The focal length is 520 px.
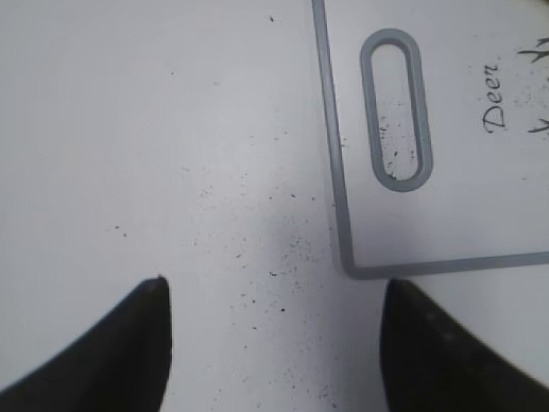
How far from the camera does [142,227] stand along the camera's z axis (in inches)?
14.64

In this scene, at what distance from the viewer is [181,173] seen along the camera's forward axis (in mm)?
368

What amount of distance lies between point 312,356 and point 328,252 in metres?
0.07

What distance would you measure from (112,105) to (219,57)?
0.08 meters

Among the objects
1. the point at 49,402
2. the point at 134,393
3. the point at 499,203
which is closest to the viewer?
the point at 49,402

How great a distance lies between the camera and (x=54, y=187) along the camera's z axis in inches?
14.68

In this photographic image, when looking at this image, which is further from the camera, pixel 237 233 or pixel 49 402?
pixel 237 233

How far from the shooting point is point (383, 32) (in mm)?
349

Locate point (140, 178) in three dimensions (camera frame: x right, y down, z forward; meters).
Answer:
(-0.095, -0.019, 0.370)

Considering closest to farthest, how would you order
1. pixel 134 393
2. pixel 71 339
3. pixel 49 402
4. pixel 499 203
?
pixel 49 402, pixel 134 393, pixel 499 203, pixel 71 339

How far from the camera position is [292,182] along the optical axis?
36.5cm

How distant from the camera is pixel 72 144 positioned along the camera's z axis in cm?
37.1

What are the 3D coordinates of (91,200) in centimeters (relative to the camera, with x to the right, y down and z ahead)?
(-13.0, -0.4, 37.2)

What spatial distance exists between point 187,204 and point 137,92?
87 mm

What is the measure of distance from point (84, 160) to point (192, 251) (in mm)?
101

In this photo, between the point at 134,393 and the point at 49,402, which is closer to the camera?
the point at 49,402

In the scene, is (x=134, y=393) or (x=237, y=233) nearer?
(x=134, y=393)

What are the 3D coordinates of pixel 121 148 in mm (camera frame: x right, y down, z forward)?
(-109, -41, 369)

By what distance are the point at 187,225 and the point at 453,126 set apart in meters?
0.20

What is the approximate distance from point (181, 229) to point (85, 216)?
0.228ft

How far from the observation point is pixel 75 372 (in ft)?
0.26

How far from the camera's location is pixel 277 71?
0.36 meters

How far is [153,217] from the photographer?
14.60 inches
